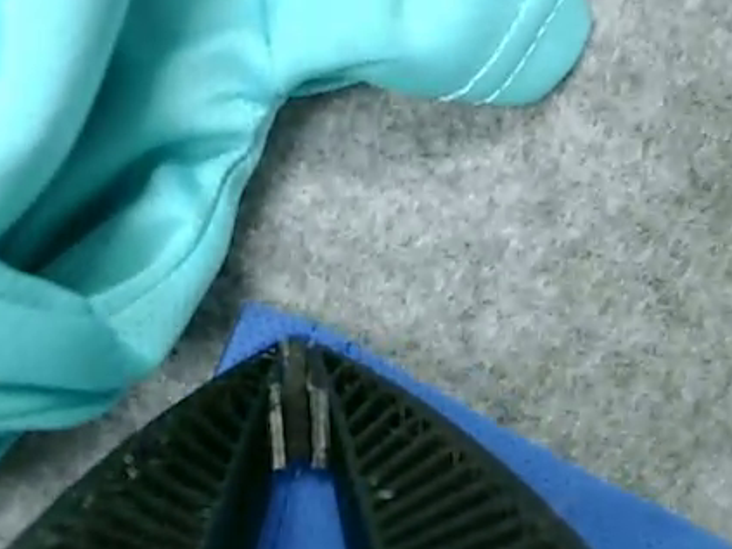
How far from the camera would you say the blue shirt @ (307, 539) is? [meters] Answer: approximately 0.123 m
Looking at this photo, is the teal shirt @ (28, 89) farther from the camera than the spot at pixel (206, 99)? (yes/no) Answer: no
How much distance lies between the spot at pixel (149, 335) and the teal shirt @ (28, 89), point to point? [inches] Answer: approximately 1.3 in
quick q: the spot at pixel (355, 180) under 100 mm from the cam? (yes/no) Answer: no
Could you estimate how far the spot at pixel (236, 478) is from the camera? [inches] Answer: approximately 3.9 in
